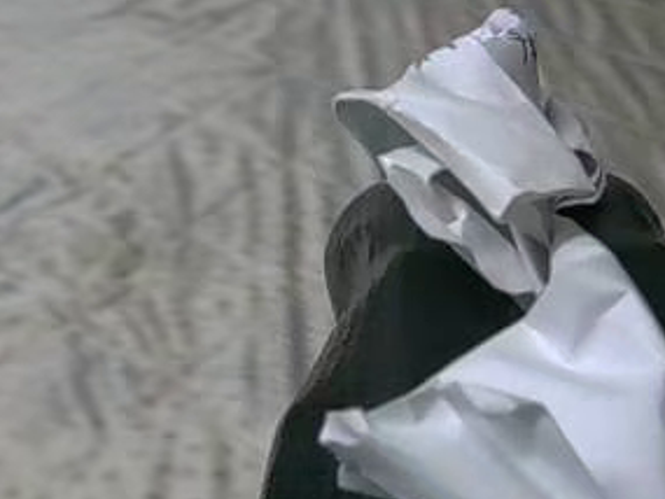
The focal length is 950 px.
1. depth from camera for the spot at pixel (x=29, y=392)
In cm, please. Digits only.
54.9
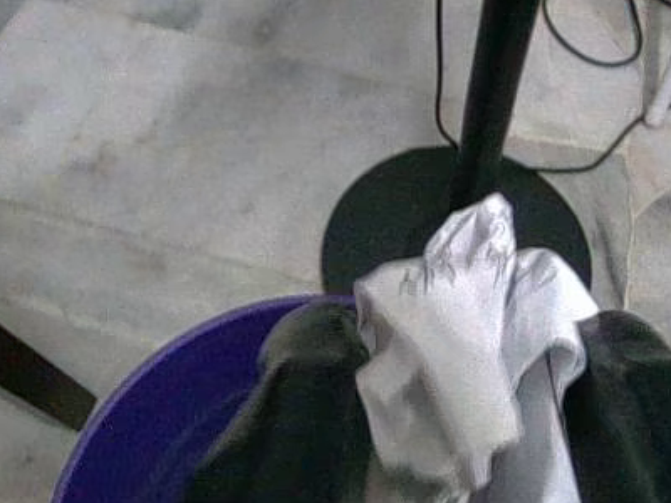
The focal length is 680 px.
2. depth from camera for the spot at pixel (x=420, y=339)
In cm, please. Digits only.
7.7
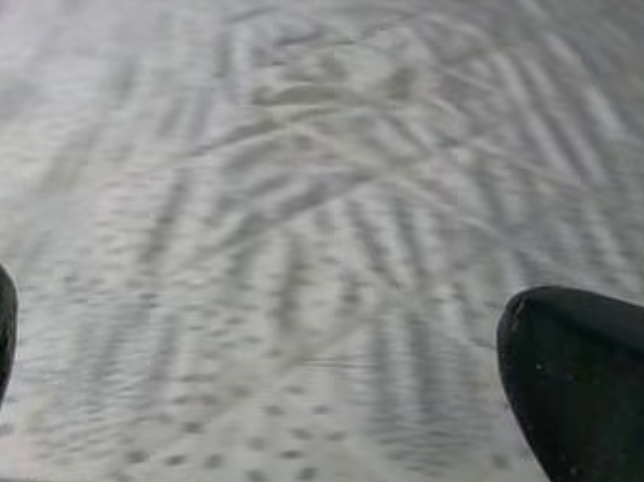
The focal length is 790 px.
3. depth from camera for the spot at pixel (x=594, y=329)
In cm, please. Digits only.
8.6
